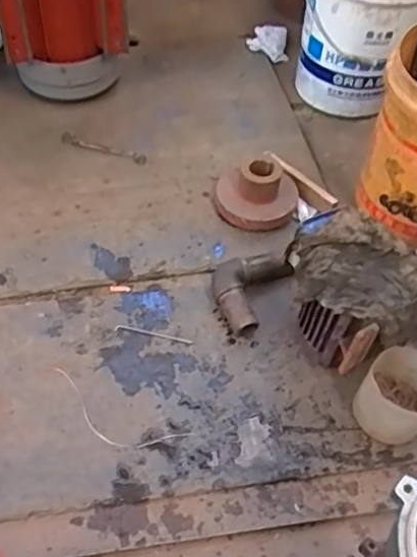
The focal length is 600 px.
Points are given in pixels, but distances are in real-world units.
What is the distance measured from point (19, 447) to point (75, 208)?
21.58 inches

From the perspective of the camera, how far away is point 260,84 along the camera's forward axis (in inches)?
63.49

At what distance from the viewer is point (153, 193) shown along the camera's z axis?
51.94 inches

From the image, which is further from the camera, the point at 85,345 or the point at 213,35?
the point at 213,35

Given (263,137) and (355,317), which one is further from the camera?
(263,137)

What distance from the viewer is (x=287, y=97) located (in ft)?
5.200

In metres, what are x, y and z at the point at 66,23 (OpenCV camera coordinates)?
(-0.301, -0.525, 1.328)

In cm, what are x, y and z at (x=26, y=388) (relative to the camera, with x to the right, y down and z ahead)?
(-31.2, 19.1, 100.1)

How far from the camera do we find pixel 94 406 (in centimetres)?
99.0

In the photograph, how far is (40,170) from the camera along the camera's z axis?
1323mm

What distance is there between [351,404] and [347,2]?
2.717ft

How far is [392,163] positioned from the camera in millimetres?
1181

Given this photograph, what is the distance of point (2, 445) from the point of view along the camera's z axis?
92.4cm

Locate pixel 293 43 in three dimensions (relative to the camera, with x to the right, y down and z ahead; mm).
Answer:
(212, -592, 1661)

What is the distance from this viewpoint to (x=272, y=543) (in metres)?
0.882

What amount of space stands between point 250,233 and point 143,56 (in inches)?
24.22

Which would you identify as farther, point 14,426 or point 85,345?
point 85,345

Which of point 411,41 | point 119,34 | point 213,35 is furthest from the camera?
point 213,35

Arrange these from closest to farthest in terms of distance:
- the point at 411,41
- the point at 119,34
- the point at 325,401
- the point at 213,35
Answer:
the point at 325,401, the point at 411,41, the point at 119,34, the point at 213,35

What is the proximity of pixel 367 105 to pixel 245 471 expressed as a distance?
0.971 metres

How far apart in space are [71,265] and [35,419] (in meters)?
0.342

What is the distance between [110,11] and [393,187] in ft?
2.231

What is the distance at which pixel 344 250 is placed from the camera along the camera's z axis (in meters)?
0.986
